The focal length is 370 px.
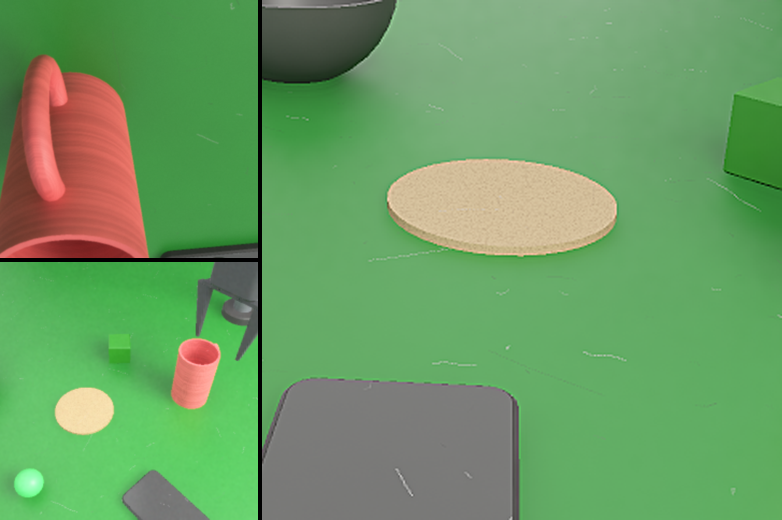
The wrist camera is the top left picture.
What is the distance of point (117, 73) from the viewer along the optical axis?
0.700 feet

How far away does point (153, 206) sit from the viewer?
29.7 centimetres

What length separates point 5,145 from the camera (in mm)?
239

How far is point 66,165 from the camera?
15.4 cm

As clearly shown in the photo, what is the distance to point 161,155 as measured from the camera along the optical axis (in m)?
0.260

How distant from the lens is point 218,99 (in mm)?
234

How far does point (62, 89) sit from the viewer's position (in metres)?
0.184

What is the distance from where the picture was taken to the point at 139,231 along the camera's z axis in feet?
0.495

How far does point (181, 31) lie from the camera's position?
202mm
